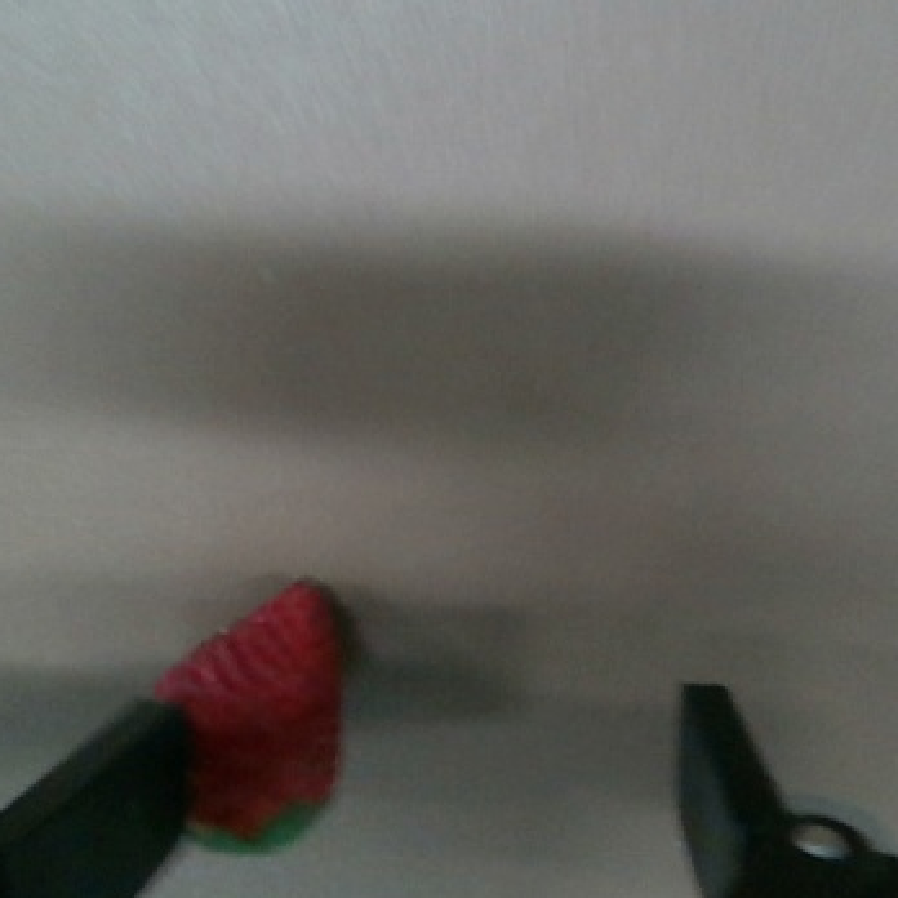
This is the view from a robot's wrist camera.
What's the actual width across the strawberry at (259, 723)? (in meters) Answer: 0.023
